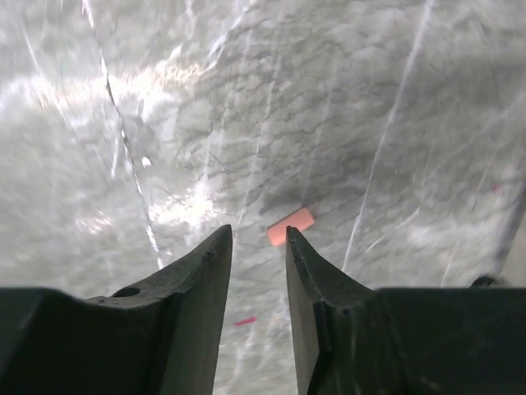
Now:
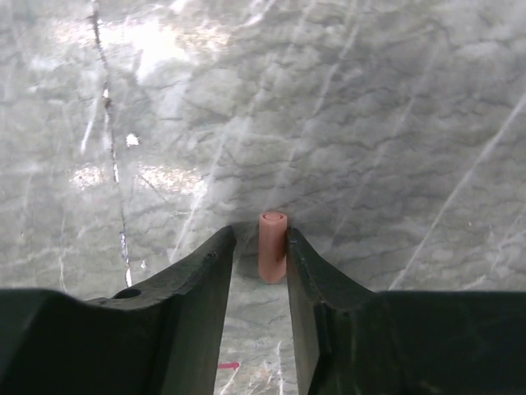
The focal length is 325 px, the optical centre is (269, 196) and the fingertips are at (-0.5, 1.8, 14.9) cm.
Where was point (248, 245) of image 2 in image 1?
[241, 220]
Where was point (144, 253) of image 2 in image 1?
[168, 242]
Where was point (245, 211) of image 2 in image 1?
[234, 195]
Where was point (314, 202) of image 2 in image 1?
[281, 178]
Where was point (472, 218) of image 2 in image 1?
[396, 167]
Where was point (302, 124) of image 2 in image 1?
[260, 126]
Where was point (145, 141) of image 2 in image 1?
[154, 161]
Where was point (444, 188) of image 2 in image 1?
[369, 149]
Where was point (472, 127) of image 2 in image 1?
[376, 104]
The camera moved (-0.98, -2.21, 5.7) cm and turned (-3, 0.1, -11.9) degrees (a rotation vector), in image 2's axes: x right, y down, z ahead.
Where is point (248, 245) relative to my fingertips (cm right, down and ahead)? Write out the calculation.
Match in image 1: (241, 220)
Lens distortion: small
With the camera's turn undone = (241, 220) rotated by (3, -0.1, 11.9) degrees = (238, 197)
Shift in y = 197 - 245 = -48 px
Pixels from centre = 197 - 196 = 1 px
Depth = (focal length · move down - pixels from centre · move ahead) / shift = (325 · (-2.21) - 1 · 5.7) / (-48) = (-718.25 - 5.7) / (-48) = -723.95 / (-48) = 15.1 cm
Right of the camera = (x - centre x) · depth / focal length = (248 - 269) · 15.1 / 325 = -1.0 cm
Down from the camera = (y - centre y) · depth / focal length = (245 - 196) · 15.1 / 325 = 2.3 cm
From the fingertips = (right, down, depth) - fingertips = (-1.0, 2.3, 15.1) - (-0.5, 1.8, 14.9) = (-0.5, 0.5, 0.2) cm
Between the fingers? yes
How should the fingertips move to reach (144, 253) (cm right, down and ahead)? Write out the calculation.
Match in image 1: (168, 242)
Lens distortion: small
With the camera's turn undone = (168, 242) rotated by (3, -0.1, 11.9) degrees = (162, 203)
Shift in y = 203 - 253 = -50 px
Pixels from centre = 203 - 196 = 7 px
Depth = (focal length · move down - pixels from centre · move ahead) / shift = (325 · (-2.21) - 7 · 5.7) / (-50) = (-718.25 - 39.9) / (-50) = -758.15 / (-50) = 15.2 cm
Right of the camera = (x - centre x) · depth / focal length = (144 - 269) · 15.2 / 325 = -5.8 cm
Down from the camera = (y - centre y) · depth / focal length = (253 - 196) · 15.2 / 325 = 2.7 cm
From the fingertips = (right, down, depth) - fingertips = (-5.8, 2.7, 15.2) - (-0.5, 1.8, 14.9) = (-5.3, 0.9, 0.3) cm
Between the fingers? no
